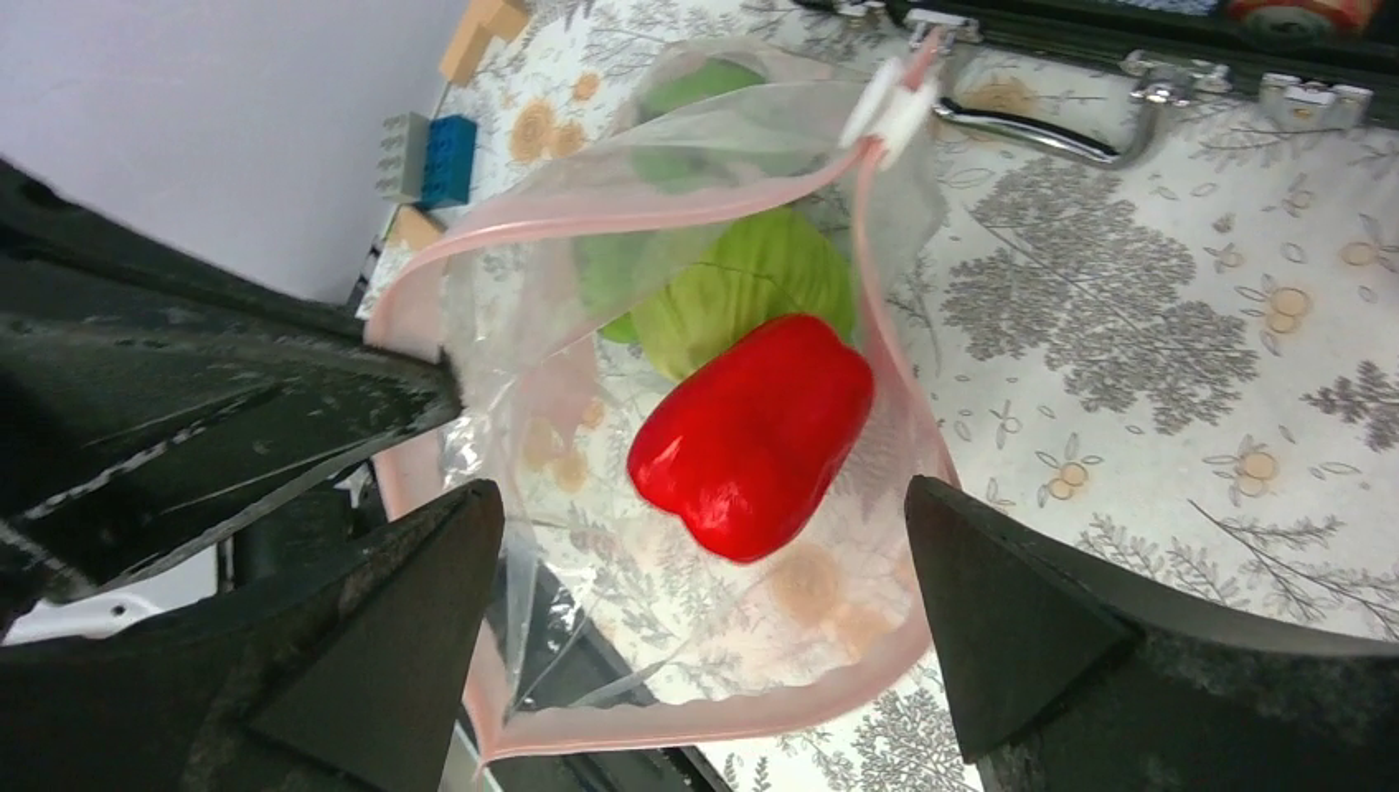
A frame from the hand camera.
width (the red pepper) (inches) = 2.4
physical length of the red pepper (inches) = 3.5
